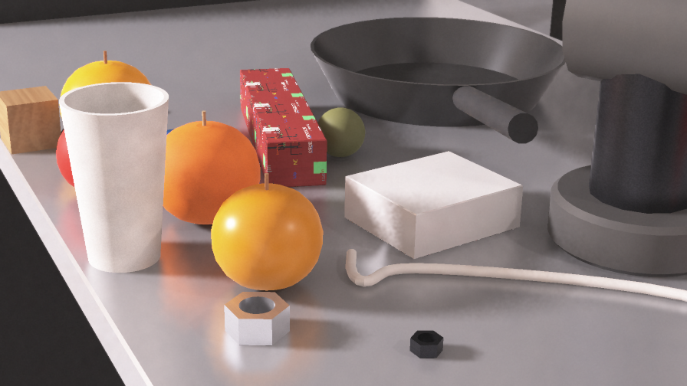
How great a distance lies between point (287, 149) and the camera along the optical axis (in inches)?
32.16

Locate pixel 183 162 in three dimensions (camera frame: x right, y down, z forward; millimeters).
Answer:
(-105, -20, 726)

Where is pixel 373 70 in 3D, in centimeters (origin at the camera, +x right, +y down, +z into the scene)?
(3.0, -12.3, 110.4)

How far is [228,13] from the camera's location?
133.2 centimetres

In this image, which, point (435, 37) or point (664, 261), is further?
point (435, 37)

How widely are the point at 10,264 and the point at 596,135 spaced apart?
2.891 ft

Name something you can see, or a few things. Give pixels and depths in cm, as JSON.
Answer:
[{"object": "box", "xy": [432, 203], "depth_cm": 72.4}, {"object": "cube", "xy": [29, 119], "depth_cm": 87.9}, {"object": "nut", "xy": [426, 344], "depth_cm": 60.4}]

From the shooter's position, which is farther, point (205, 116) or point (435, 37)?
point (435, 37)

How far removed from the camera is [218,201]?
73.2 cm

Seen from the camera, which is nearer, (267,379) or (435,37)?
(267,379)

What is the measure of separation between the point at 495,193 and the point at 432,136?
20.4 cm

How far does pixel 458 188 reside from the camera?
0.749m

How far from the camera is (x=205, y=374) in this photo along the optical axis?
0.587m

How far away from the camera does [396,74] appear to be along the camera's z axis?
1.093 metres

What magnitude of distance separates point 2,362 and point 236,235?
883 mm

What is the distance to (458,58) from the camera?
1132 millimetres

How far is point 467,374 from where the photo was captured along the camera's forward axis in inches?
23.32

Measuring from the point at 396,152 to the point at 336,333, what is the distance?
299 millimetres
